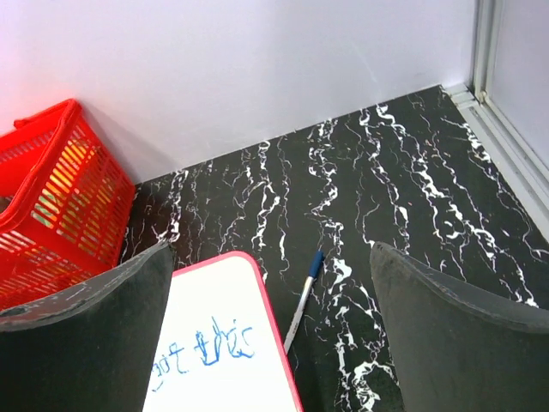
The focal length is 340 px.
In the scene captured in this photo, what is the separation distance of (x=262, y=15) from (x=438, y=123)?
359mm

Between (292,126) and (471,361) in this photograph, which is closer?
(471,361)

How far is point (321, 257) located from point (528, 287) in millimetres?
262

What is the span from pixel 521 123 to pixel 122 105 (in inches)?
28.38

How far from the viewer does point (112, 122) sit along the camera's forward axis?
699 millimetres

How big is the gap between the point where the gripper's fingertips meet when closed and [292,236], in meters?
0.417

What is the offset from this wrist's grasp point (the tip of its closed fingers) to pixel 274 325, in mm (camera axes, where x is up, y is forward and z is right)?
(-97, 188, -1)

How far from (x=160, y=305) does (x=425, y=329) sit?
3.68 inches

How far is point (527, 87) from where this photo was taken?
1.636ft

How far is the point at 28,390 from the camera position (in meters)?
0.063

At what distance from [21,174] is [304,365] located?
2.492 feet

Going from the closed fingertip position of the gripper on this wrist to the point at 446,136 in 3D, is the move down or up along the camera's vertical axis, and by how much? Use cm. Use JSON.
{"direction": "up", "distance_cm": 14.4}

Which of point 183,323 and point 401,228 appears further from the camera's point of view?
point 401,228

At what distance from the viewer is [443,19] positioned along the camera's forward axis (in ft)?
1.865

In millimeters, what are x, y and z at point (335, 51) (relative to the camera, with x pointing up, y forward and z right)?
(287, 604, 105)

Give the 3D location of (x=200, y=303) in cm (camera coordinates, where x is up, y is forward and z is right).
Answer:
(-10.1, 36.0, -8.3)

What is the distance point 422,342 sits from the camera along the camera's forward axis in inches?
3.81

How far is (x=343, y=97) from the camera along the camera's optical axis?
67.8 centimetres

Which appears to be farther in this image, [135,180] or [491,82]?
[135,180]

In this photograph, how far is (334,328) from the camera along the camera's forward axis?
1.467ft

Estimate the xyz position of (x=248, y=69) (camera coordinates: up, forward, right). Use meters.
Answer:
(0.261, 0.623, -0.055)

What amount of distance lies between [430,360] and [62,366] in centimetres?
9.1

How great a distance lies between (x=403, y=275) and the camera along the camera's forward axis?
111mm

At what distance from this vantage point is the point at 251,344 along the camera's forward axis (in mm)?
341

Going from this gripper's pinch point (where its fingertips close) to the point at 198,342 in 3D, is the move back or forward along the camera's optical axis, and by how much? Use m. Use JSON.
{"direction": "forward", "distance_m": 0.207}

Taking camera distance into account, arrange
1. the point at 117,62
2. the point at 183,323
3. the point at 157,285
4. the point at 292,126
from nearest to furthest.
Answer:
1. the point at 157,285
2. the point at 183,323
3. the point at 117,62
4. the point at 292,126

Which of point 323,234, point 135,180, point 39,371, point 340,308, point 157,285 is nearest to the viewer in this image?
point 39,371
